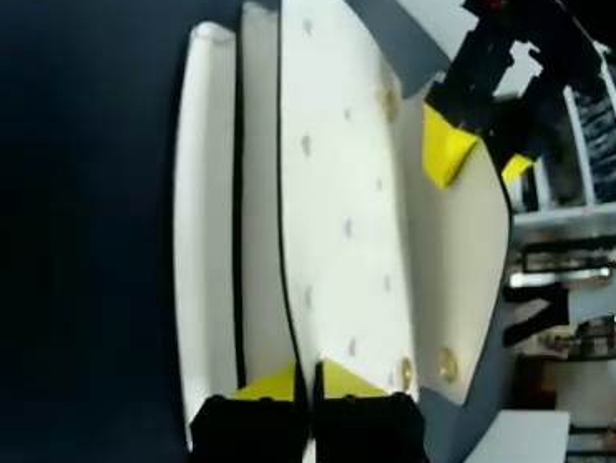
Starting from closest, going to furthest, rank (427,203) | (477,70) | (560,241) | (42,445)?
(42,445) → (477,70) → (427,203) → (560,241)

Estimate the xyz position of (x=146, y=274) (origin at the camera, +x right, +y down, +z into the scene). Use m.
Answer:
(-0.062, 0.017, 0.127)

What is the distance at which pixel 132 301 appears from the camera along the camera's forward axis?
4.75 inches

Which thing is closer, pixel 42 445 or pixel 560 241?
pixel 42 445

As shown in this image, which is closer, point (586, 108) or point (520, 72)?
point (520, 72)

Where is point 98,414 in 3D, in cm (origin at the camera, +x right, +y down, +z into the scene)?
(-7.8, 6.9, 10.2)

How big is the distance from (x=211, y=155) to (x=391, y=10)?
1.016 feet

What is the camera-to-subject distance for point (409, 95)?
12.66 inches

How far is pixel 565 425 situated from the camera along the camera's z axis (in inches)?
16.02

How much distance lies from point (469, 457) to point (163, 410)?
1.510ft

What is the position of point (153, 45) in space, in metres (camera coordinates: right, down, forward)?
(-0.070, -0.084, 0.133)

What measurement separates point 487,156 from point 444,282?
0.072 metres

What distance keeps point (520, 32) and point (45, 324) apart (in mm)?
224

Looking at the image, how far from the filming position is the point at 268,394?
0.086m

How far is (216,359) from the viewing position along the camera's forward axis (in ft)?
0.445

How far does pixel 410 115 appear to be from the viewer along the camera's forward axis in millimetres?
202

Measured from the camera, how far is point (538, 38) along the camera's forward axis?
11.7cm

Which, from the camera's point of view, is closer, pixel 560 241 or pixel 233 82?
pixel 233 82

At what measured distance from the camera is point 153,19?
0.133m

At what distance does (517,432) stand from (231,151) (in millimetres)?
592

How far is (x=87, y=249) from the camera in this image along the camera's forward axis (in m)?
0.110

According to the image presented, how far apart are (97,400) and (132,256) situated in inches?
2.29

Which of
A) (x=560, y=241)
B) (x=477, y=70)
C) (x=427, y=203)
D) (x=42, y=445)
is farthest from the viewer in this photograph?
(x=560, y=241)
